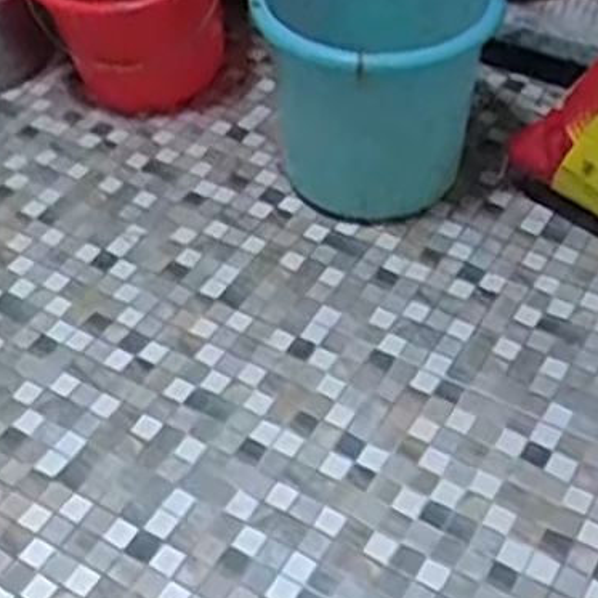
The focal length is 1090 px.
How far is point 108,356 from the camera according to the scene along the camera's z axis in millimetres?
1292

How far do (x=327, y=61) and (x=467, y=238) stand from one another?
0.996ft

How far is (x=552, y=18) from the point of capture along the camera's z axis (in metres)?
1.538

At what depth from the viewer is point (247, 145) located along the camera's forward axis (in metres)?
1.551

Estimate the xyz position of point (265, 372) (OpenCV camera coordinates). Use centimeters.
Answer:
(-3.9, 8.5, 126.4)

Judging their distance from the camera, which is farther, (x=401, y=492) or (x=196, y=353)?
(x=196, y=353)

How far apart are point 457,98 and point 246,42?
0.433 m

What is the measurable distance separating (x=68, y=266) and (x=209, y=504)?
412mm

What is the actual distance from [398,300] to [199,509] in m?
0.354

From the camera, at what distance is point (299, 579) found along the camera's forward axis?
108.2 cm

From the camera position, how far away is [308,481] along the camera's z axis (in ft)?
3.798

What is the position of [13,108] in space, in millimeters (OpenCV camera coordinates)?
(-427, -286, 1629)

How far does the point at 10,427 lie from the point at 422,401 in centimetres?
46.1

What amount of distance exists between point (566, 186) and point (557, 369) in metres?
0.249

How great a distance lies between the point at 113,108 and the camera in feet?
5.342

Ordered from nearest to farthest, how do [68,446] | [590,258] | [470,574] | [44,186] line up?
1. [470,574]
2. [68,446]
3. [590,258]
4. [44,186]

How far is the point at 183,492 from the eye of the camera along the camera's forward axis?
115.8 cm

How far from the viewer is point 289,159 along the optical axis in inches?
58.03

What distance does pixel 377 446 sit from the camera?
1.176m

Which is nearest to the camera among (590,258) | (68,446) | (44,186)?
(68,446)

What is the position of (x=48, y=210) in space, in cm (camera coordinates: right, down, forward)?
(-33.5, -11.9, 146.4)

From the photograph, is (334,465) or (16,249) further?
(16,249)

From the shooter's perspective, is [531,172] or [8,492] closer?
[8,492]
